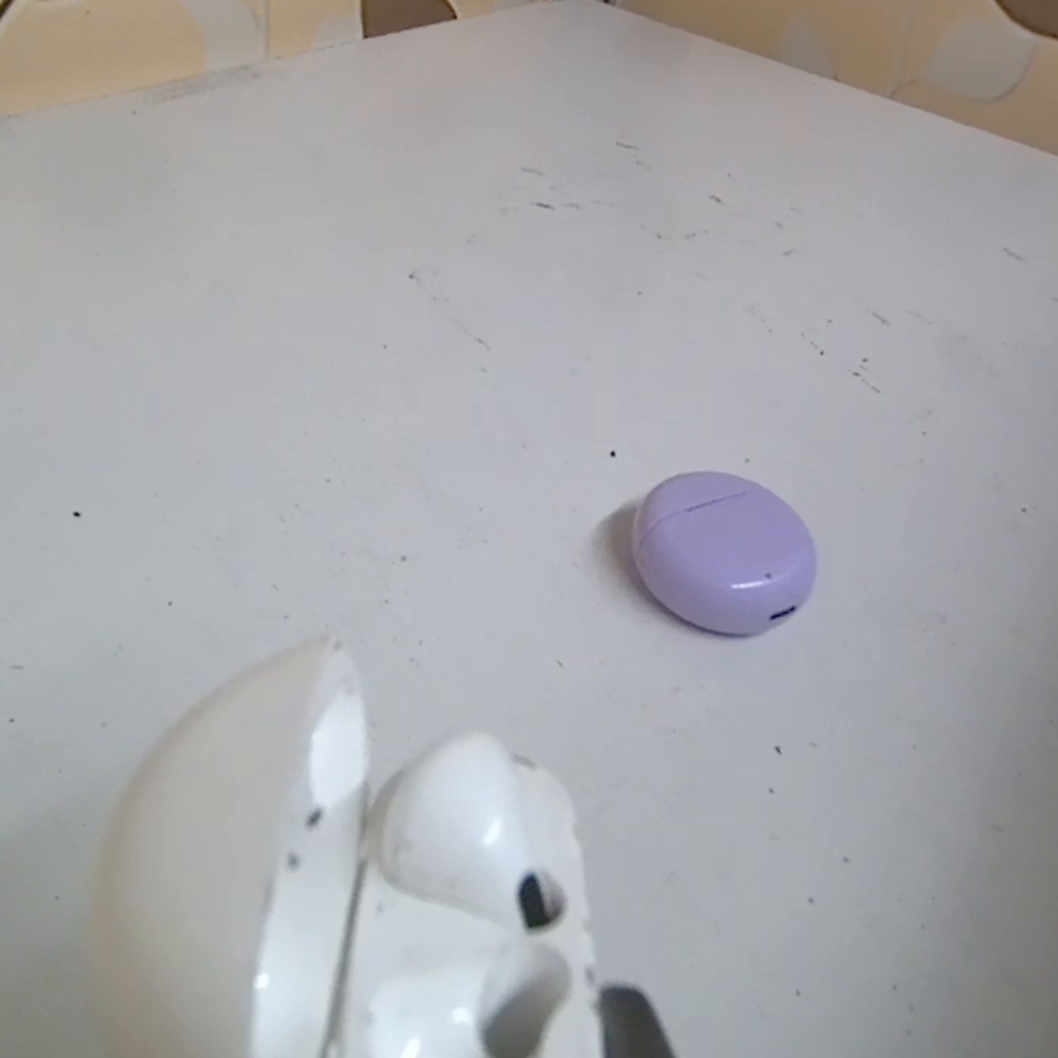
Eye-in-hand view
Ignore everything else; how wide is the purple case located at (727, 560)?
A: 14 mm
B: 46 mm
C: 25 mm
B
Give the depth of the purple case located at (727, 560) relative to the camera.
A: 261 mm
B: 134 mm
A
